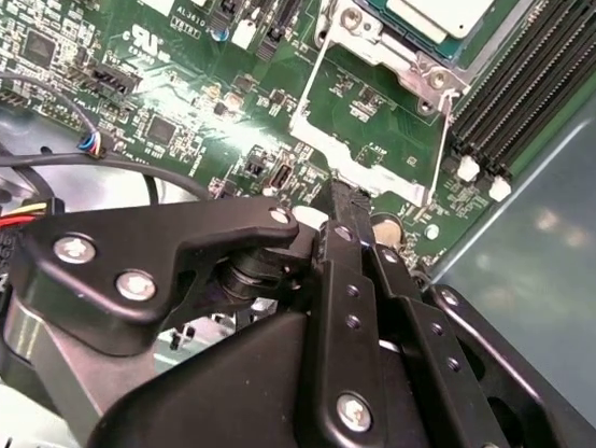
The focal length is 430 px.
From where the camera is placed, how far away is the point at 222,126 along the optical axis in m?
0.20

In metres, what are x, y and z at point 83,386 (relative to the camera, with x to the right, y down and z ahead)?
(-0.031, 0.024, 0.062)

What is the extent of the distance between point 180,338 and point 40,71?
0.437ft

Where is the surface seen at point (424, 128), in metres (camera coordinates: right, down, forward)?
(0.060, -0.045, 0.201)

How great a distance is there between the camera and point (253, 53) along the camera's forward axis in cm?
18.5

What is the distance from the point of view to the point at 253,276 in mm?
117

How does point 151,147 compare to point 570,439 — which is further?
point 151,147

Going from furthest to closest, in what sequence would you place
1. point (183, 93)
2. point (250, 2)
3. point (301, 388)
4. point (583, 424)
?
point (183, 93)
point (250, 2)
point (583, 424)
point (301, 388)

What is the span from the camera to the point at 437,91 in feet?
0.61

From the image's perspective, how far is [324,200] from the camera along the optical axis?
16.0 centimetres

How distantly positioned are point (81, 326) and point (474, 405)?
0.07 metres

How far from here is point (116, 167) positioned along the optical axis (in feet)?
0.67

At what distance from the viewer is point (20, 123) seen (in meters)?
0.21

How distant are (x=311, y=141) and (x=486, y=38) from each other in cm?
8.8

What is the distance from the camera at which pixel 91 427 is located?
6.1 centimetres

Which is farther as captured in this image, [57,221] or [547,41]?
[547,41]

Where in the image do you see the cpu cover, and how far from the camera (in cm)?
(343,162), 20.7 cm

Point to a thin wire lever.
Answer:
(445, 136)

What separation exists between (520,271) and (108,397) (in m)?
0.18
